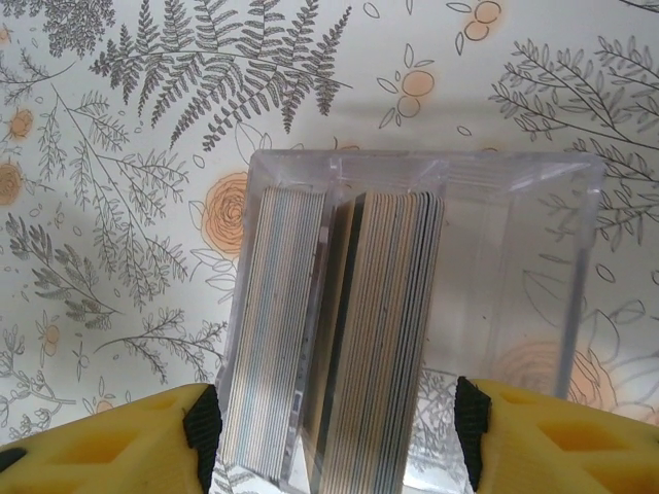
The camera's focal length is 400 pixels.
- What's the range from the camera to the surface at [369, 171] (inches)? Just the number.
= 6.7
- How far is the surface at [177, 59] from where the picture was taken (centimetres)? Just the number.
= 21.1
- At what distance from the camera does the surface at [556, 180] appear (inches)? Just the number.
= 5.7
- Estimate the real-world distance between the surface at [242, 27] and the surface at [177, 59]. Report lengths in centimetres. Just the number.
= 4.1
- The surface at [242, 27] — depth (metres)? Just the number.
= 0.198
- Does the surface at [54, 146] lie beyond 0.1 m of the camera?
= Yep.
